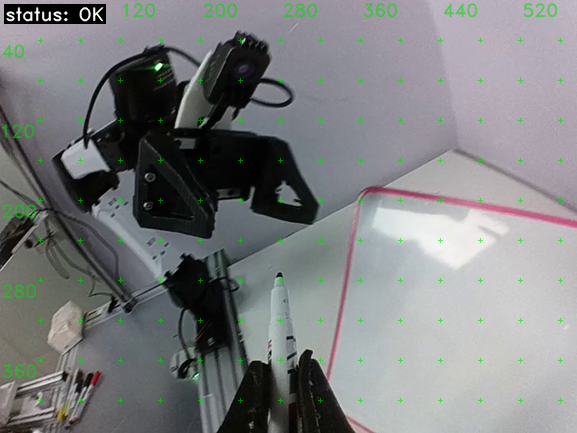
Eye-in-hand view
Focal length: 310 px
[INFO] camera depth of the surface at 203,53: 0.56 m
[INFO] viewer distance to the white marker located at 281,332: 0.10 m
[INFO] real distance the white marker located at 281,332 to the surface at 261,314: 0.52 m
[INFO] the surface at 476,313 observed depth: 0.23 m
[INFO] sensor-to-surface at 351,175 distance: 0.78 m
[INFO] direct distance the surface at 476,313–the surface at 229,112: 0.27 m
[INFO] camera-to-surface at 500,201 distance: 0.56 m
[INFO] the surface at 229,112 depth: 0.23 m
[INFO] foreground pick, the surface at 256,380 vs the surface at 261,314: the surface at 256,380
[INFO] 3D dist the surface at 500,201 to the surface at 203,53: 0.71 m
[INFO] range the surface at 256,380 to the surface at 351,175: 0.74 m
